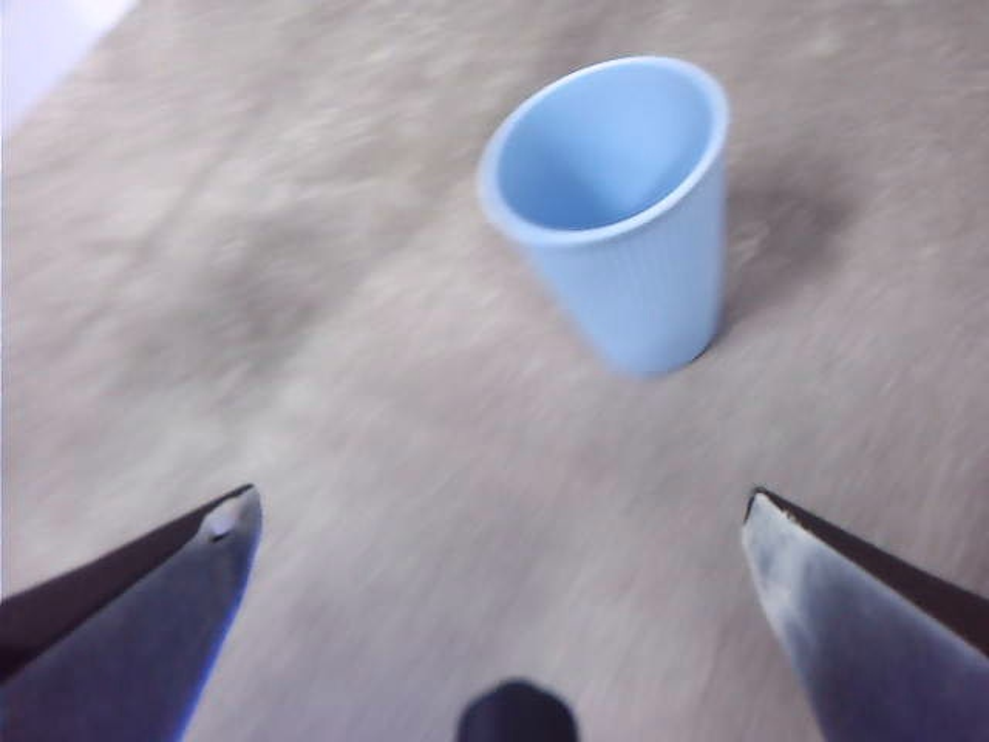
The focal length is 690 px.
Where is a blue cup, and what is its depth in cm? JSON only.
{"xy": [603, 176], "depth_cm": 28.5}
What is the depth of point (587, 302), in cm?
25.2
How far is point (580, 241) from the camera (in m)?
0.217
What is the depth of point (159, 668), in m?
0.096
